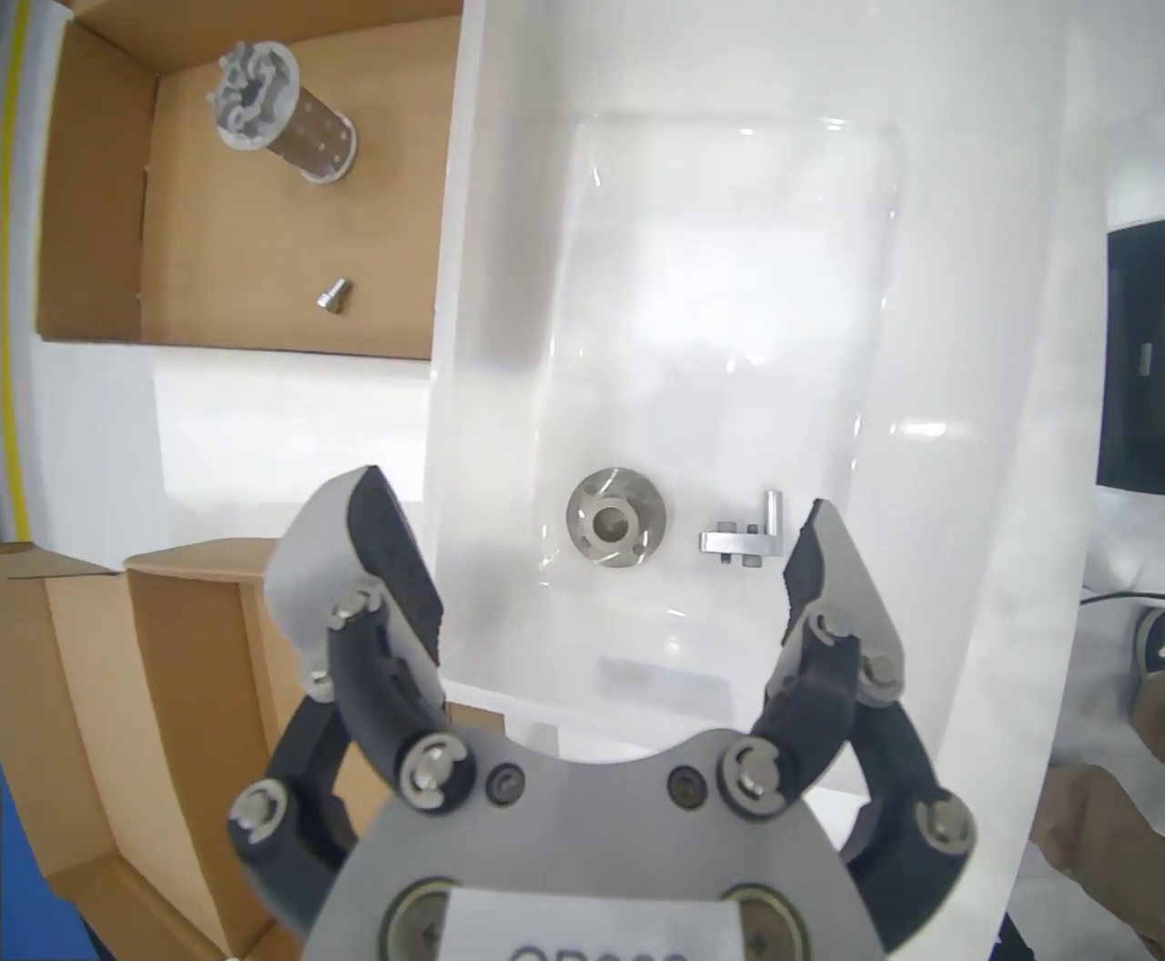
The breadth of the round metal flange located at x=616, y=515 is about 5.5 cm.
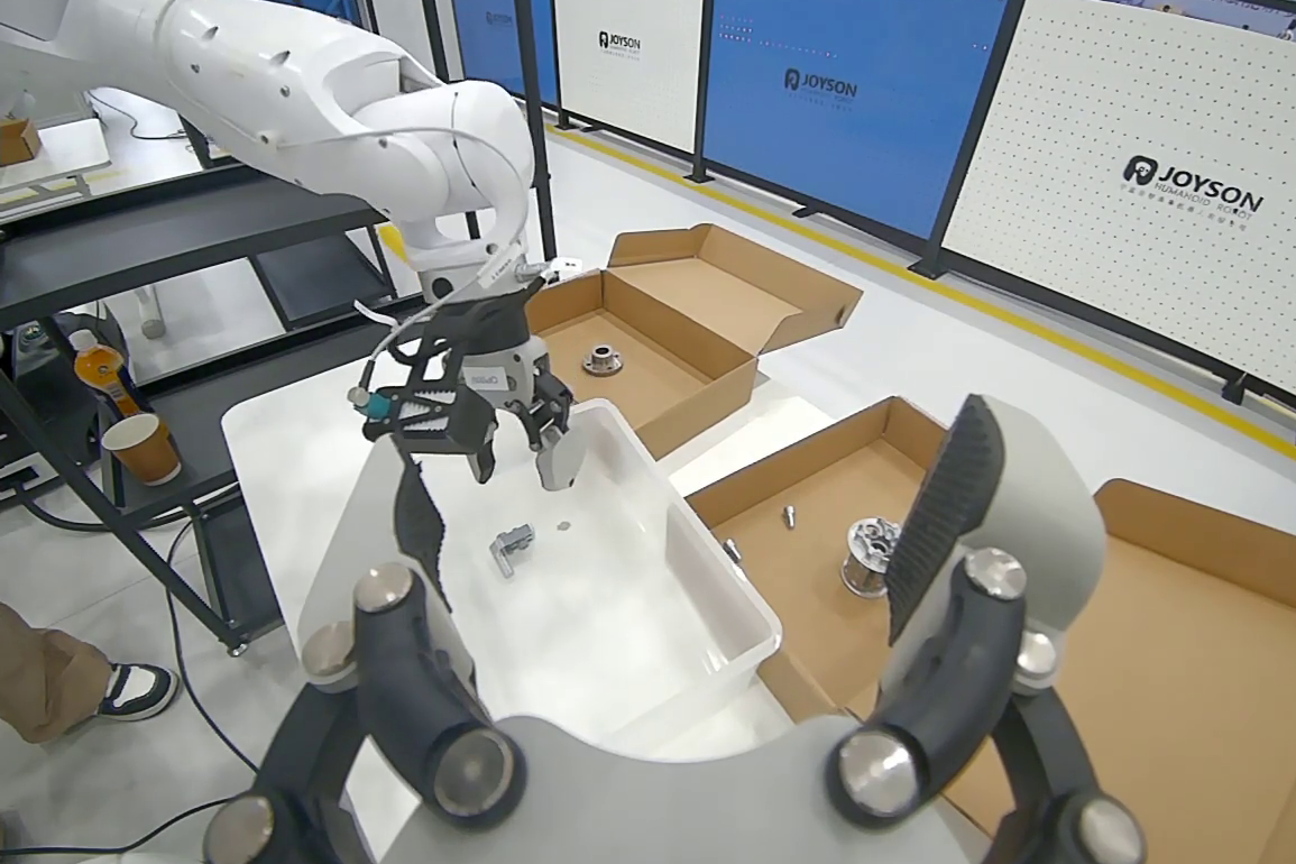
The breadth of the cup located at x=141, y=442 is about 7.2 cm.
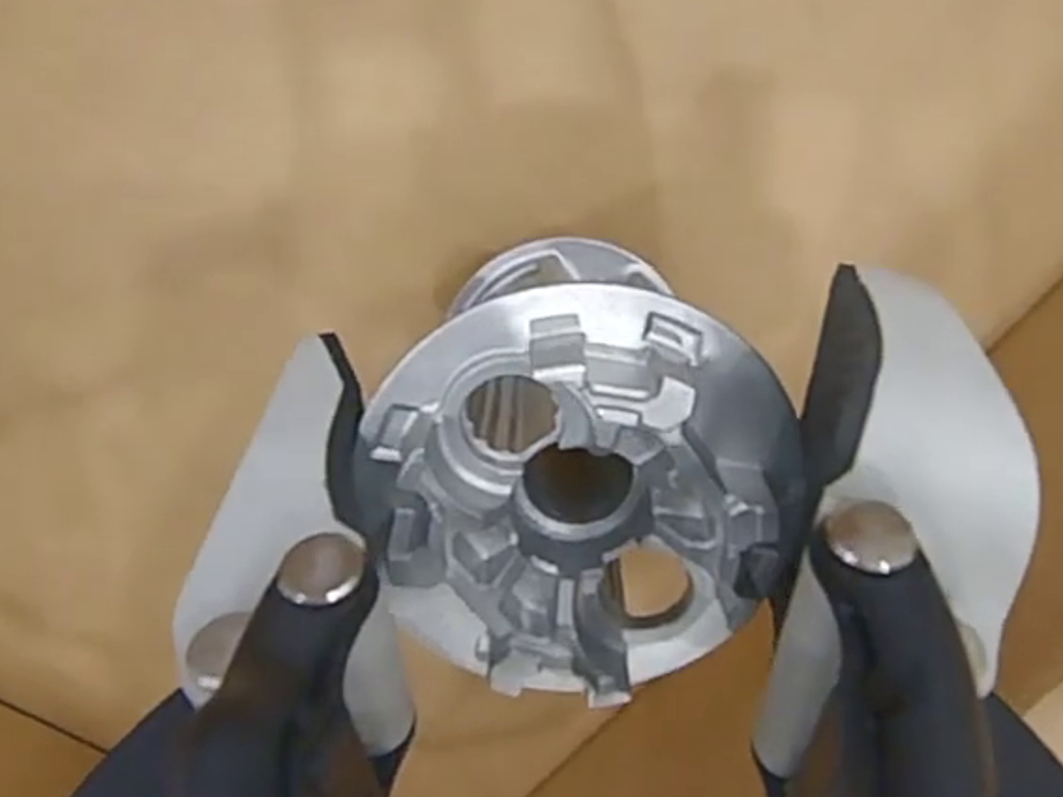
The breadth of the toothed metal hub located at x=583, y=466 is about 5.2 cm.
